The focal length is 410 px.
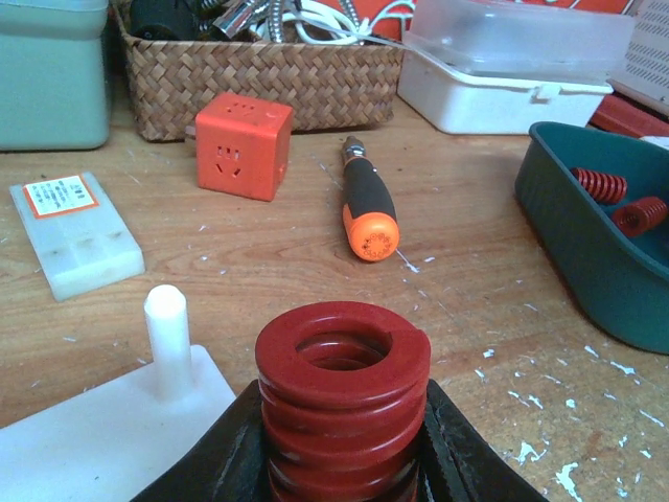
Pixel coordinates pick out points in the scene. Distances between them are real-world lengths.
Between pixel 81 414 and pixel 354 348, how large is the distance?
0.446 ft

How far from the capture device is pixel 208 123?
0.931ft

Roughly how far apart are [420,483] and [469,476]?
0.099 feet

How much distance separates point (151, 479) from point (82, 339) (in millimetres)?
90

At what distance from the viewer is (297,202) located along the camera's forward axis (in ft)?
1.082

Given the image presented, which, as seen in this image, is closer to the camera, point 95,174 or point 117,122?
point 95,174

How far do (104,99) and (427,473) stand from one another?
34.9cm

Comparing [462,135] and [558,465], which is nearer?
[558,465]

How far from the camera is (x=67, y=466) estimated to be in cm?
14.6

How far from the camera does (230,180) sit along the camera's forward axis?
0.311 metres

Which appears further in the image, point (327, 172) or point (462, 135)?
point (462, 135)

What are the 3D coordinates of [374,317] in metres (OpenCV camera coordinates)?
(0.007, 0.013, 0.086)

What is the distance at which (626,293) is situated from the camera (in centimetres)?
24.5

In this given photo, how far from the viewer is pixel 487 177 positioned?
0.427 m

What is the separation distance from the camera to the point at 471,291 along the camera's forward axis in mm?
283

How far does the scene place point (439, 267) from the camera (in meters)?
0.298

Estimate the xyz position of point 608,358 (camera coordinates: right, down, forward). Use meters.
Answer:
(0.169, 0.065, 0.255)

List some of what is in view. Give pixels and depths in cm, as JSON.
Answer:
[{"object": "thin white peg", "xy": [167, 333], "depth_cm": 14.1}, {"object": "large spring", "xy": [343, 361], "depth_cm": 8.9}]
